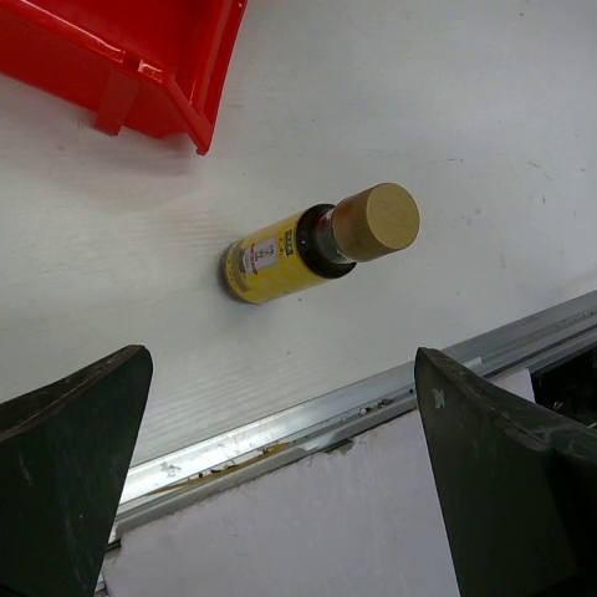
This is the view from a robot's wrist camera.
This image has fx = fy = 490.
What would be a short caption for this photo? Bottle on a white surface
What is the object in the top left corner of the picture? A red plastic bin
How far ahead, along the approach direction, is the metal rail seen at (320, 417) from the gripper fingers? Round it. 3 inches
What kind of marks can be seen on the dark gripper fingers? Scratches and scuffs
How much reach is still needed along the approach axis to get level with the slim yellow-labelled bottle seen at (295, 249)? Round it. 3 inches
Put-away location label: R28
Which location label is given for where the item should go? The item should go to location R28.
